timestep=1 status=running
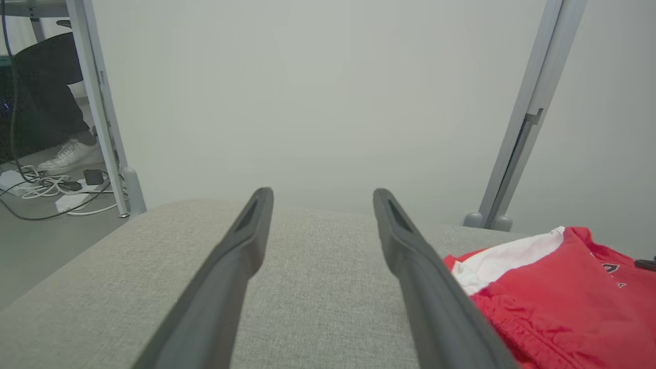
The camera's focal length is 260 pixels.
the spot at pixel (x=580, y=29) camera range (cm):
46.3
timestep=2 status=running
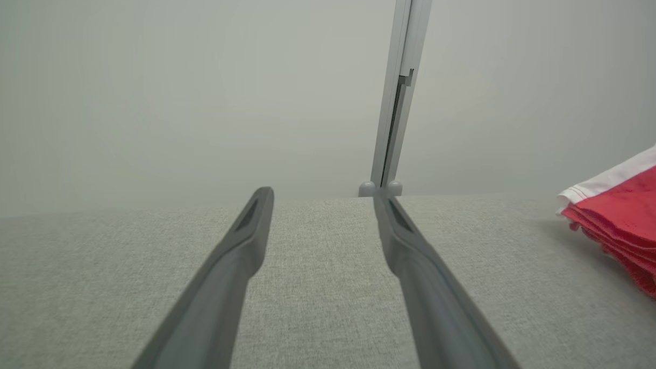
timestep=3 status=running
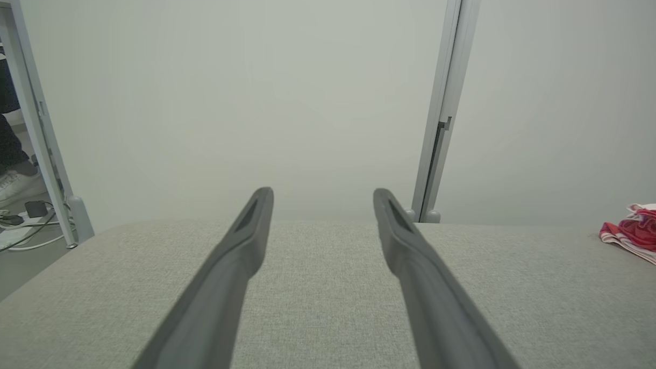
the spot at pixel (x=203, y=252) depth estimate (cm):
36.3
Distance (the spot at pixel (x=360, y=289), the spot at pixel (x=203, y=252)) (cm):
21.8
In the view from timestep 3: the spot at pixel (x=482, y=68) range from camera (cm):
60.1
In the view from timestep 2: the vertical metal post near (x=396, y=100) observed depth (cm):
58.6
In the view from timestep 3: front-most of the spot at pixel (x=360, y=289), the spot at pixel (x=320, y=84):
spot at pixel (x=360, y=289)
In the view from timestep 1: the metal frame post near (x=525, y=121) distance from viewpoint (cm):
56.2
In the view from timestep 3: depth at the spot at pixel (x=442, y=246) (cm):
38.5
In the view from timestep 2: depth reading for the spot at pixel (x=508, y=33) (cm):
53.0
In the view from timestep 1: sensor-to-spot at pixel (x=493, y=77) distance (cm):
52.5
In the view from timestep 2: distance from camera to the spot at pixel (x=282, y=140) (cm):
57.7
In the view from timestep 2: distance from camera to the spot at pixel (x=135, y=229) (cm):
27.3
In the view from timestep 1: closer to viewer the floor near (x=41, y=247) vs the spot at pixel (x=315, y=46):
spot at pixel (x=315, y=46)
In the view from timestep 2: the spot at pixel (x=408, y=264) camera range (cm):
7.5
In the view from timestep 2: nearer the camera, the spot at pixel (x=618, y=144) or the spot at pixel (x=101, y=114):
spot at pixel (x=101, y=114)
